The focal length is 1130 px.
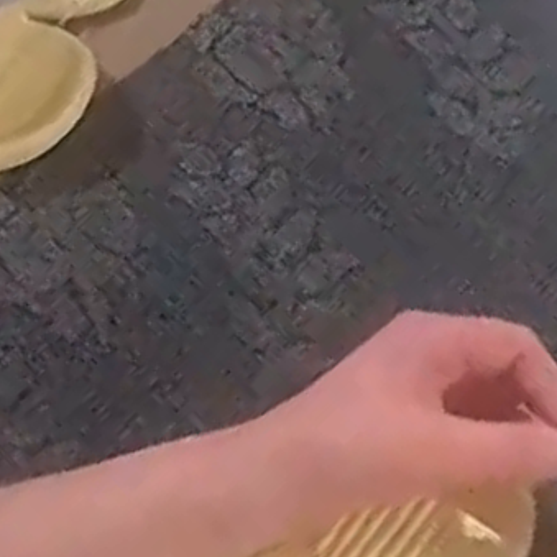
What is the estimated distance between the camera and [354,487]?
1.481ft

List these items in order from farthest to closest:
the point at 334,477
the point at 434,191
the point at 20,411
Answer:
the point at 434,191 > the point at 20,411 > the point at 334,477

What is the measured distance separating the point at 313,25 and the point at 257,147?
0.295 feet

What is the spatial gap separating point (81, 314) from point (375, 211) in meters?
0.160

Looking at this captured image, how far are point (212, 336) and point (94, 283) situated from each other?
0.066 m

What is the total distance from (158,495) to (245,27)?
0.979 ft

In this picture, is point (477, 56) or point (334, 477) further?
point (477, 56)

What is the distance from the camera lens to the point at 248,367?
0.551m

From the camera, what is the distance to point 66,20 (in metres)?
0.628

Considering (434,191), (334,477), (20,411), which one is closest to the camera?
(334,477)

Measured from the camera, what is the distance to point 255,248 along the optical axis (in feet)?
1.901

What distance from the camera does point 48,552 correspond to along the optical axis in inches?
17.83

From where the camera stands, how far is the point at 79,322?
1.837ft

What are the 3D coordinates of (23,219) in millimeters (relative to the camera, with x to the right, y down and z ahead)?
(-133, -30, 583)

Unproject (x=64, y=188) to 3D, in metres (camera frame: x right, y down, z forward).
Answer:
(-0.113, -0.047, 0.592)

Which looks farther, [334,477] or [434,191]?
[434,191]

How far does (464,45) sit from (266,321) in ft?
0.685

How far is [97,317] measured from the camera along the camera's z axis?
56.1cm

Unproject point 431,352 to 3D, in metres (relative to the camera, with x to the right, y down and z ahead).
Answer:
(0.058, 0.027, 0.450)

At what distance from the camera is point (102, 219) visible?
0.584m

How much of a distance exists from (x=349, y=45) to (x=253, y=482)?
0.287 m

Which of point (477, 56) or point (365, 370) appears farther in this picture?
point (477, 56)

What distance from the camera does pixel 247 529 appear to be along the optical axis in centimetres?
45.8
